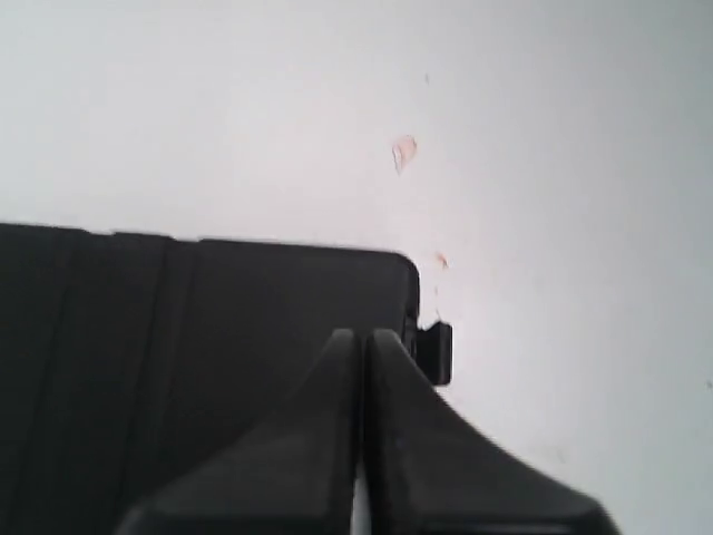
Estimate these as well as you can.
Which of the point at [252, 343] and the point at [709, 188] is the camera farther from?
the point at [709, 188]
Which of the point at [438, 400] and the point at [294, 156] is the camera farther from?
the point at [294, 156]
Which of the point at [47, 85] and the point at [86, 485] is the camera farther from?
the point at [47, 85]
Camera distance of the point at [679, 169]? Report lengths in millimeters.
approx. 331 mm
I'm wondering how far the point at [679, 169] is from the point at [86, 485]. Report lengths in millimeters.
approx. 347 mm
